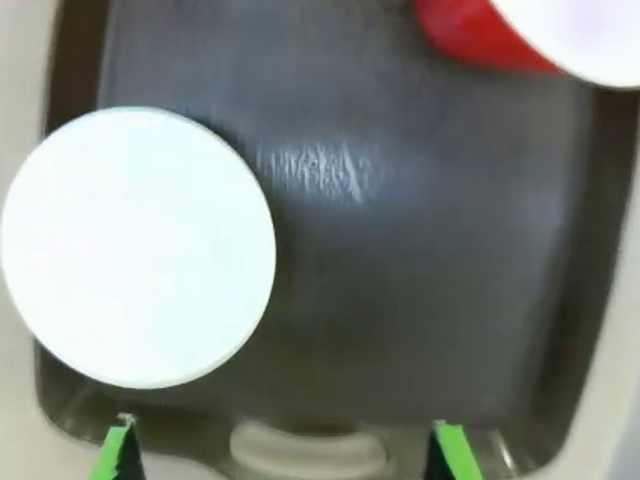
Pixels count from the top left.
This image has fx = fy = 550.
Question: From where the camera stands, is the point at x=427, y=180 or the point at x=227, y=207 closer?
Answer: The point at x=227, y=207, I think.

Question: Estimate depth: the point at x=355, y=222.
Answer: The depth is 0.27m.

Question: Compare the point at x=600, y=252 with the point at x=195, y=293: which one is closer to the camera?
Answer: The point at x=195, y=293, by the look of it.

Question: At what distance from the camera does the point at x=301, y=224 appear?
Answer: 0.26m from the camera.

